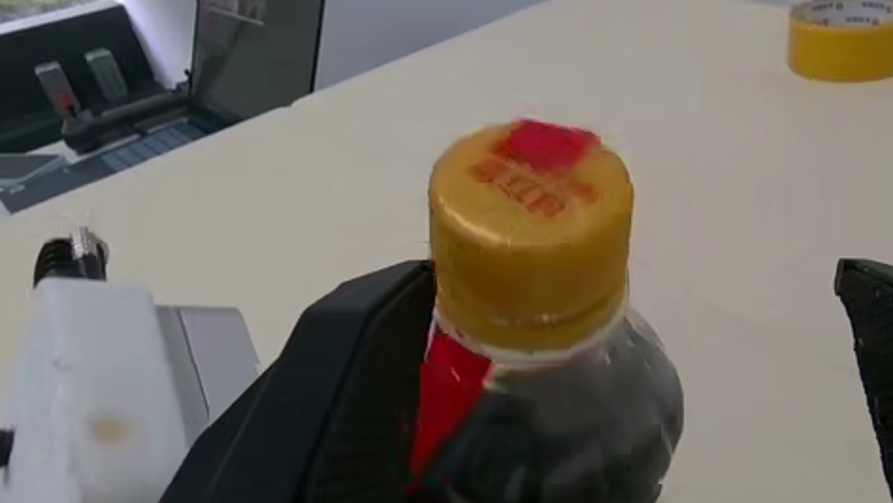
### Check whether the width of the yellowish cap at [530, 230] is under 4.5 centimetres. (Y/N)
Y

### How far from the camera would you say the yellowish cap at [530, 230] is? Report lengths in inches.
Approx. 3.6 inches

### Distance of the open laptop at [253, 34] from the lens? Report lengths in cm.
Approx. 92.3 centimetres

